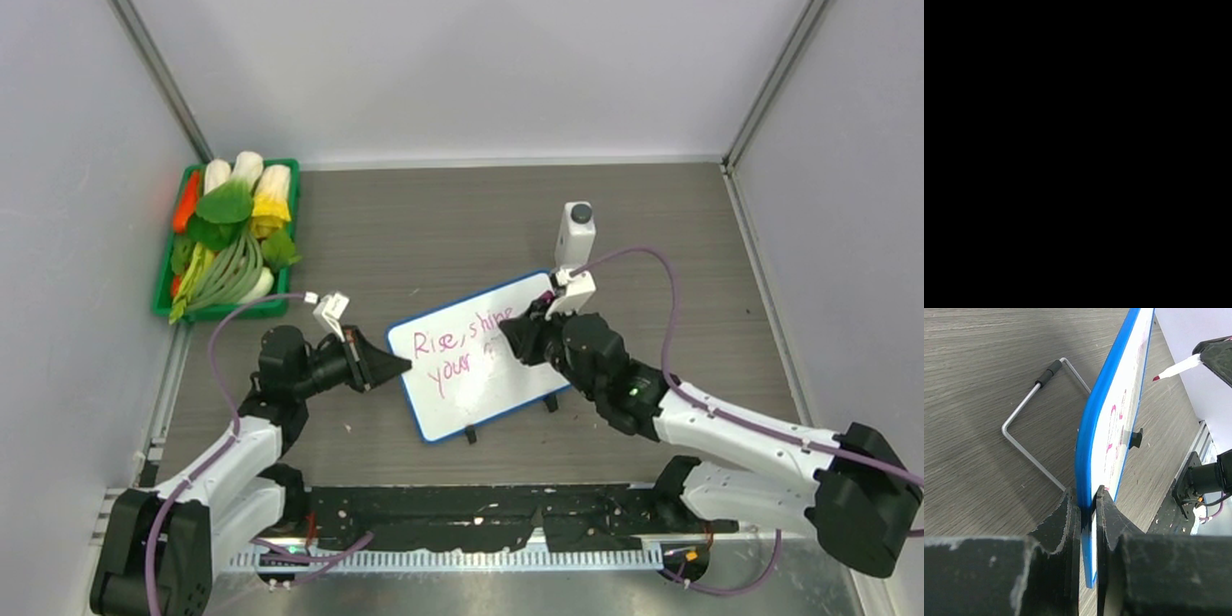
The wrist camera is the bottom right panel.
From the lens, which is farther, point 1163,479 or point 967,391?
point 1163,479

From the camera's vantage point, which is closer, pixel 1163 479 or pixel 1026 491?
pixel 1026 491

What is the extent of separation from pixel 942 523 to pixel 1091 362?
302 millimetres

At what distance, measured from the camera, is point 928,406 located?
0.203m

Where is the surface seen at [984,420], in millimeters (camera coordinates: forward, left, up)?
(234, 85, 38)

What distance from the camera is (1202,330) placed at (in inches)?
25.14

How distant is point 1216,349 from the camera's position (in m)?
0.203

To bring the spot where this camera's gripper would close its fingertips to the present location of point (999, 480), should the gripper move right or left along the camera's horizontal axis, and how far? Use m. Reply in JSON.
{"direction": "left", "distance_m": 0.076}

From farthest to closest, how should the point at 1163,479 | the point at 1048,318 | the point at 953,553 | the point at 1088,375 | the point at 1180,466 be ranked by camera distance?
1. the point at 1180,466
2. the point at 1163,479
3. the point at 1088,375
4. the point at 1048,318
5. the point at 953,553

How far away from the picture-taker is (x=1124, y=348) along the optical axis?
12.3 cm

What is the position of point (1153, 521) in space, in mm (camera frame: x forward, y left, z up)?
(405, -123, -98)

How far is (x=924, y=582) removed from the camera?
0.099 feet

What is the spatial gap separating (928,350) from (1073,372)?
0.584 feet

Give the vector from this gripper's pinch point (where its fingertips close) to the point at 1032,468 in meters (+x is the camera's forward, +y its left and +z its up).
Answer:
(0.109, 0.052, 0.012)

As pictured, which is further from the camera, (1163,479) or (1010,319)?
(1163,479)

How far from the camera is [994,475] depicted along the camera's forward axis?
22.8cm

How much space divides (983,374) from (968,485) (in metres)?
0.109

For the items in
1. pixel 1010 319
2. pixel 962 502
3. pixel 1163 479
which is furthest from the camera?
pixel 1163 479

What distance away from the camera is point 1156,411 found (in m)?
0.517

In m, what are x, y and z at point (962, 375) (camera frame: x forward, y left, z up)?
(0.229, 0.102, 0.077)

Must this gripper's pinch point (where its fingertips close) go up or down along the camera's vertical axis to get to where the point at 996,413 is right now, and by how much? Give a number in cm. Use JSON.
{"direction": "up", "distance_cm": 6.5}

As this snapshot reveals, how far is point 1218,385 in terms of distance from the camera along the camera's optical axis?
2.217ft

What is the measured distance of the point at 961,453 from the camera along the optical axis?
21.2 centimetres

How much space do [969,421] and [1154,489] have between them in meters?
0.321

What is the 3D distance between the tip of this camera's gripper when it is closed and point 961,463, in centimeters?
11.8

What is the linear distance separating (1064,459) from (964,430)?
0.113 m

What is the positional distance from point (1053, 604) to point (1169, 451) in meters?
0.519
